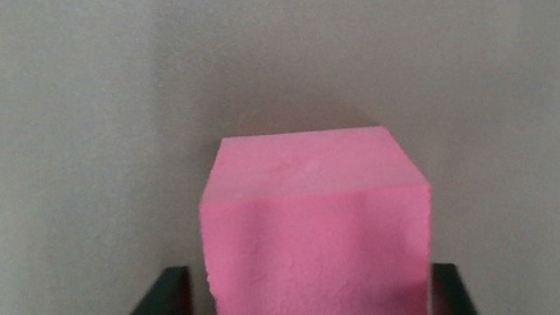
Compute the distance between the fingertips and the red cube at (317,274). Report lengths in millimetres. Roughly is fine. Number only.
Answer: 39
